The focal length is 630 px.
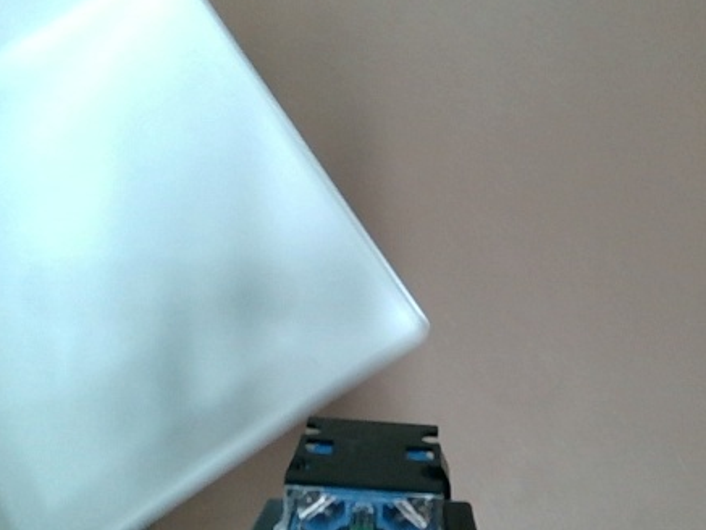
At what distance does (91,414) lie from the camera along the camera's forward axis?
12.48 inches

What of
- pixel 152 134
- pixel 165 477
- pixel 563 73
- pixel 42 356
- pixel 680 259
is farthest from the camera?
pixel 563 73

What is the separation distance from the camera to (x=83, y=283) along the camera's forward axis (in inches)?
13.16

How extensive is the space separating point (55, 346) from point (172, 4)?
0.192 m

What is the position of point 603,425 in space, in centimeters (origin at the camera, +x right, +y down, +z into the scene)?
(15.5, 9.9, 36.8)

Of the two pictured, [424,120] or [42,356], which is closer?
[42,356]

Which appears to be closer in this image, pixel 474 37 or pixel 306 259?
pixel 306 259

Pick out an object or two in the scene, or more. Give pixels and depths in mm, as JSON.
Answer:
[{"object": "button", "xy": [365, 529], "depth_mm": 127}]

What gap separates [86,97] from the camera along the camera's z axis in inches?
13.97

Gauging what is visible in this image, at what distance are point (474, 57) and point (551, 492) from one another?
0.285 m

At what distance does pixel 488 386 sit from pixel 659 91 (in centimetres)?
22.6

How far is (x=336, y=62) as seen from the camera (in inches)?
16.84

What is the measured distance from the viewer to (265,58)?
433mm

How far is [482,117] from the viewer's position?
16.21 inches

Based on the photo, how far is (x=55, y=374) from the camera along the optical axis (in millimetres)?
324

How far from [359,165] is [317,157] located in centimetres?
2.8

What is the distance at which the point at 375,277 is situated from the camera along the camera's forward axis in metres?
0.318

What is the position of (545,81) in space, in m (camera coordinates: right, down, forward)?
(0.128, -0.121, 0.412)
